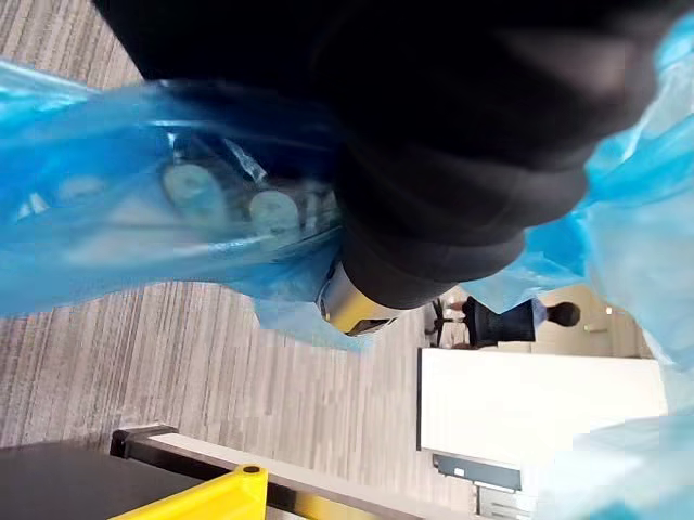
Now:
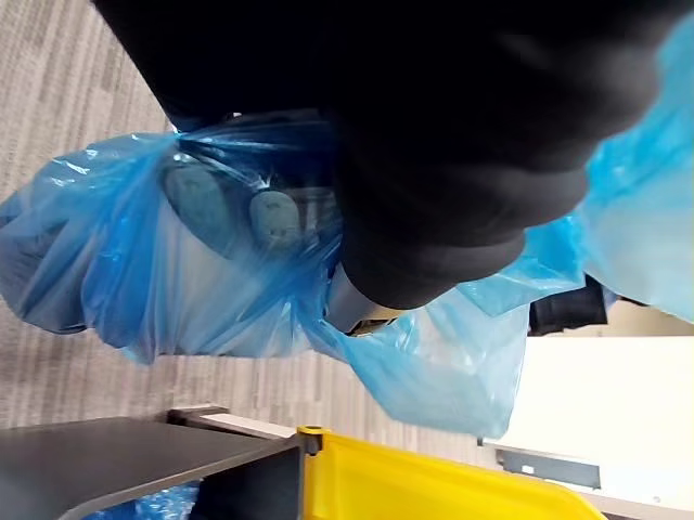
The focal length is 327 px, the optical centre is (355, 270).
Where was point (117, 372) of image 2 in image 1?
[59, 393]
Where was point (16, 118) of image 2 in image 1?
out of view
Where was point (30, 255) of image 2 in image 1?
out of view
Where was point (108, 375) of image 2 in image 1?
[50, 397]
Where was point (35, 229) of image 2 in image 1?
out of view
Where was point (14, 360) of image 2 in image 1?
out of view
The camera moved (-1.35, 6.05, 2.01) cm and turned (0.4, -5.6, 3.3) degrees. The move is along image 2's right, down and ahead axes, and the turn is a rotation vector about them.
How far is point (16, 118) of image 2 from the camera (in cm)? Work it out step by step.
Match in image 1: out of view, so can't triangulate
Depth ≈ 48.5 cm
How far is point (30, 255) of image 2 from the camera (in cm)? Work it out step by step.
Match in image 1: out of view, so can't triangulate
Depth ≈ 15.1 cm
